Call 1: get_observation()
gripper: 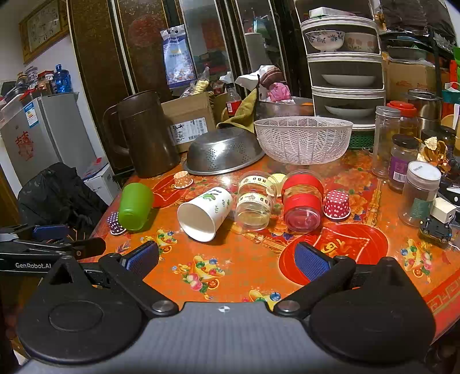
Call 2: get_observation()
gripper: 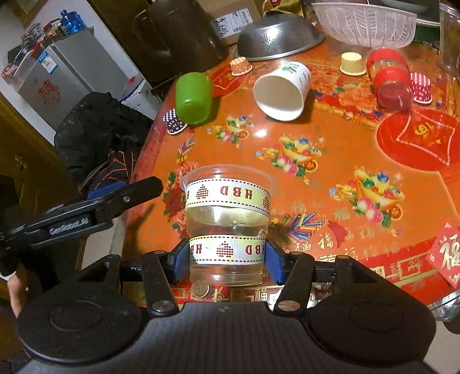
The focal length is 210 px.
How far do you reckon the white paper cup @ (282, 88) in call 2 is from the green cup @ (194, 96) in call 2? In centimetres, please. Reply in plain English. The straight-line distance between the white paper cup @ (282, 88) in call 2 and the green cup @ (194, 96) in call 2 is 15 centimeters.
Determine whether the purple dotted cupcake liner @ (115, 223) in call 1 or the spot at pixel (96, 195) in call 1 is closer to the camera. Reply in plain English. In the depth comparison of the purple dotted cupcake liner @ (115, 223) in call 1 and the spot at pixel (96, 195) in call 1, the closer one is the purple dotted cupcake liner @ (115, 223) in call 1.
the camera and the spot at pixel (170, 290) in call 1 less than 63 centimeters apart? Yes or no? yes
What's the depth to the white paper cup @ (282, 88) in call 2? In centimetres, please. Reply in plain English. The camera is separated from the white paper cup @ (282, 88) in call 2 by 25 centimeters.
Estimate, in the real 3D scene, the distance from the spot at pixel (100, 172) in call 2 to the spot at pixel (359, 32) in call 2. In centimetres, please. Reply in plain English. In the real scene, the spot at pixel (100, 172) in call 2 and the spot at pixel (359, 32) in call 2 are separated by 113 centimeters, point to point.
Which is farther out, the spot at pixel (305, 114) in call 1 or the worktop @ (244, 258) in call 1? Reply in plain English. Comparing the worktop @ (244, 258) in call 1 and the spot at pixel (305, 114) in call 1, the more distant object is the spot at pixel (305, 114) in call 1.
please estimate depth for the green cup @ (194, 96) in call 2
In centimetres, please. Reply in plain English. Along the camera's viewing axis, the green cup @ (194, 96) in call 2 is 33 centimeters out.
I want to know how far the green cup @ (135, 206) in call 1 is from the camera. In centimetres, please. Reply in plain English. Looking through the camera, the green cup @ (135, 206) in call 1 is about 39 centimeters away.
